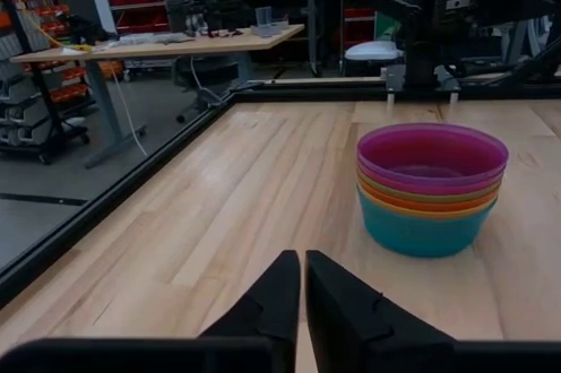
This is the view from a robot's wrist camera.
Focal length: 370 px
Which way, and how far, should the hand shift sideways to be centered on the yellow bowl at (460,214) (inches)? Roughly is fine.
5 in right.
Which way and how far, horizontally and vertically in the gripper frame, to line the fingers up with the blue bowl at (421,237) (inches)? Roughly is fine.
4 in right, 3 in down.
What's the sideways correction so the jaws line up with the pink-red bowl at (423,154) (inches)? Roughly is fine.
5 in right.
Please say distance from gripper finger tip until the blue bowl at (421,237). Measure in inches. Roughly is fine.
9 in.
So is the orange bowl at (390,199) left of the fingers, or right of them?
Right.
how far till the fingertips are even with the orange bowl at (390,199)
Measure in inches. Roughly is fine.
7 in.
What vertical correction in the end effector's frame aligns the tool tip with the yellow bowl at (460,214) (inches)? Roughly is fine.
2 in down.
